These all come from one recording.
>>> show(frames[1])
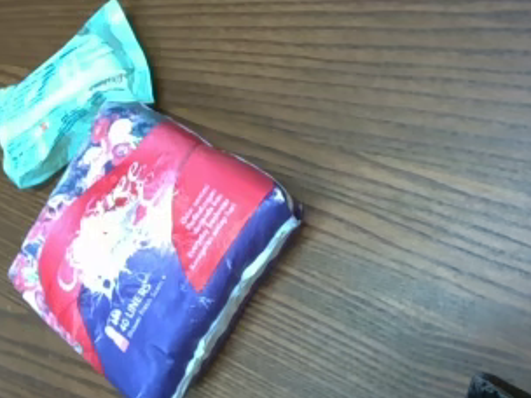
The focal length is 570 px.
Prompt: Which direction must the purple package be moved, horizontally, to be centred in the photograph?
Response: Right

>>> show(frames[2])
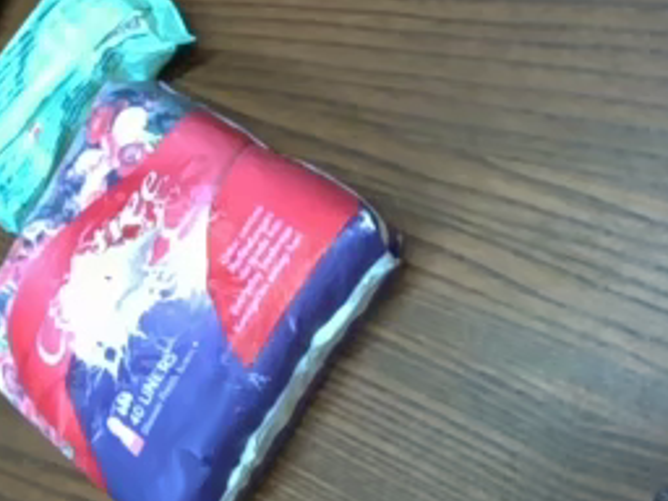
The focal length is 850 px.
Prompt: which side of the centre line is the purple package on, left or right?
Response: Left

